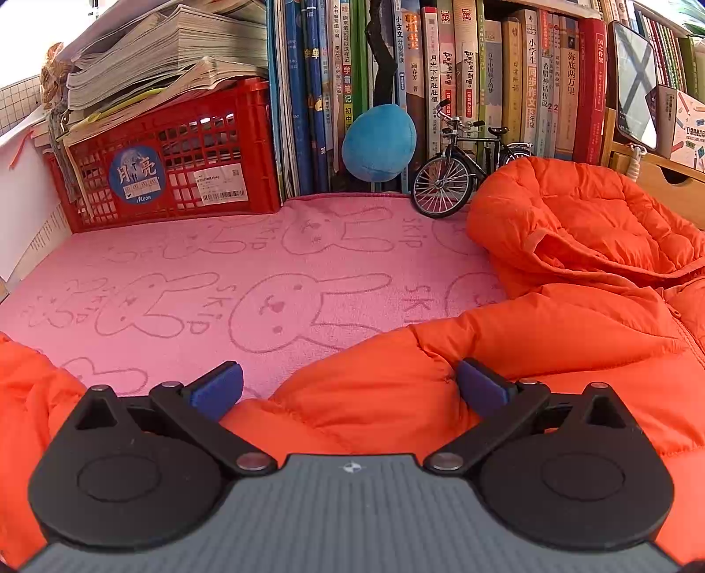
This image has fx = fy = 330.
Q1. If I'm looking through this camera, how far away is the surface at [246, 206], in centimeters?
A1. 33.0 cm

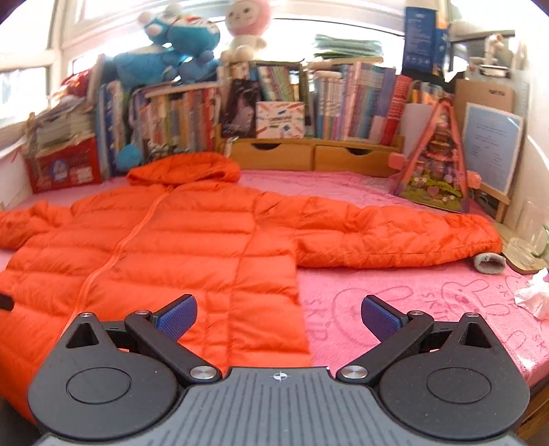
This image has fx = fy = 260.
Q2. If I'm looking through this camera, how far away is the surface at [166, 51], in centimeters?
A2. 51.0 cm

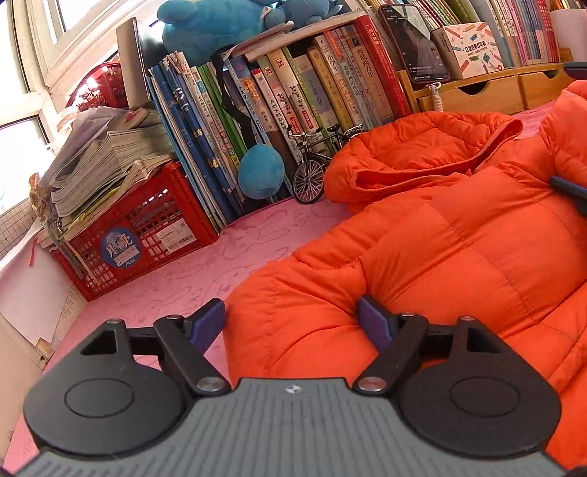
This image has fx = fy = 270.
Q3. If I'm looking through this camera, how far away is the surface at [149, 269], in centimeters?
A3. 43.4 cm

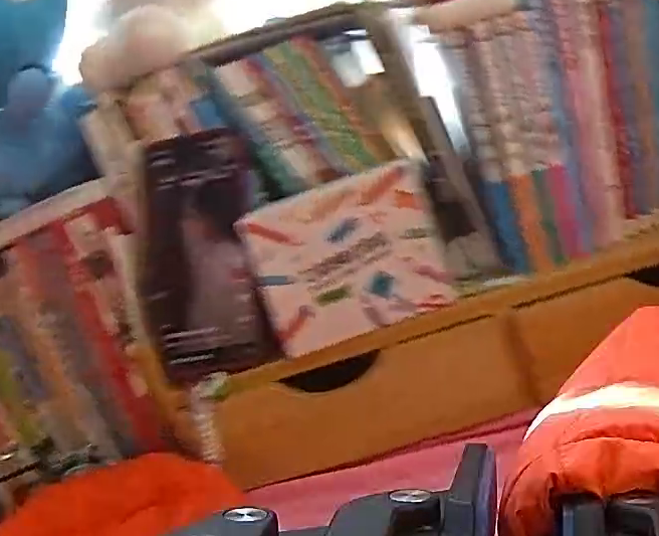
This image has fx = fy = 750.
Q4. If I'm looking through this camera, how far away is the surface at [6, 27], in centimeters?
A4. 49.6 cm

